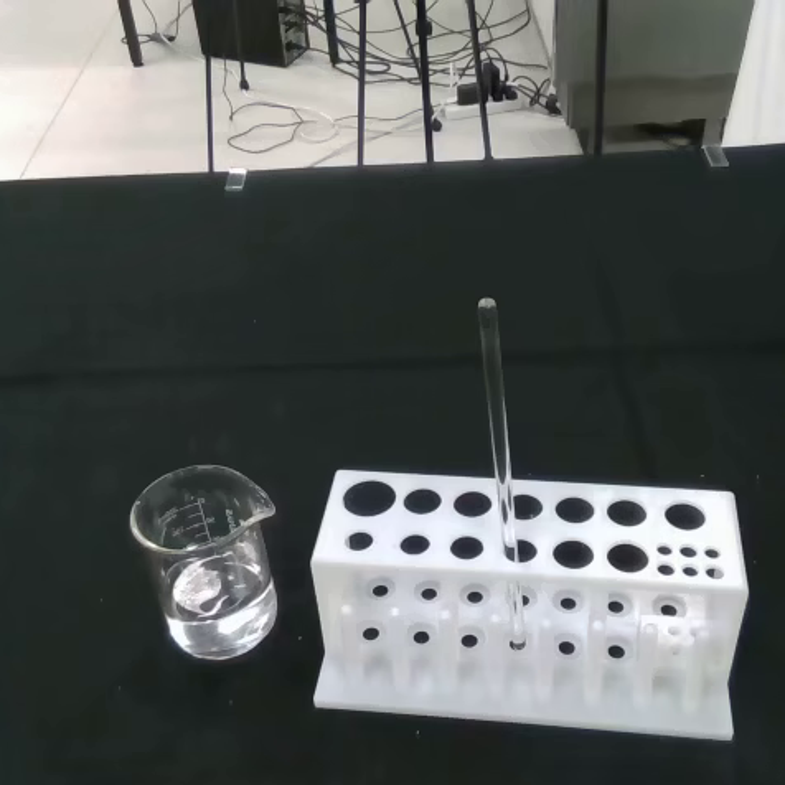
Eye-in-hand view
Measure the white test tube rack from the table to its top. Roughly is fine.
9 centimetres.
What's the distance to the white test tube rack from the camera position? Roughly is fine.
54 centimetres.
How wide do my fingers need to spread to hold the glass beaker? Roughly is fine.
6 centimetres.
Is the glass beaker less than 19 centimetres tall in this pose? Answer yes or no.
Yes.
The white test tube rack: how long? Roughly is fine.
23 centimetres.
